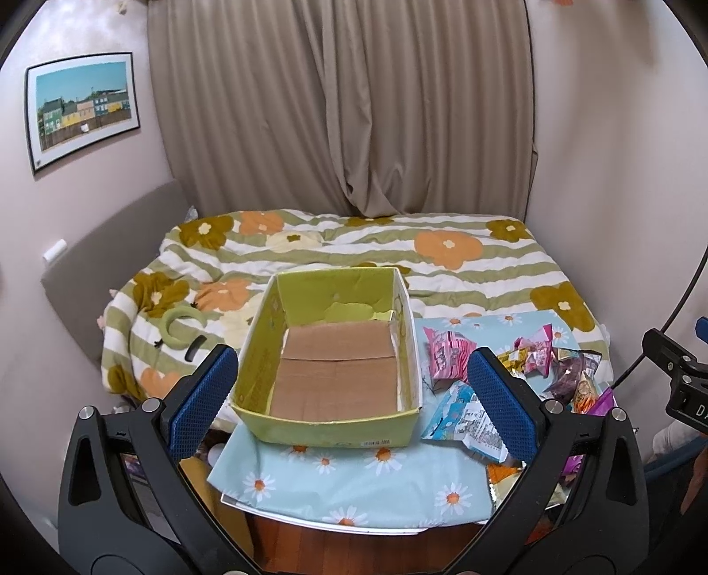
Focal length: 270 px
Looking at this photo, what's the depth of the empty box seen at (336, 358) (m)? 0.491
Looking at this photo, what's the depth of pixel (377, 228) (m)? 1.215
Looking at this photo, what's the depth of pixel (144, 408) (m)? 0.062
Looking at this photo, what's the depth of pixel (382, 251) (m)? 1.089
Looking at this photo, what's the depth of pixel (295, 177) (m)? 1.383
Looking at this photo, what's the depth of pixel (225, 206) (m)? 1.424
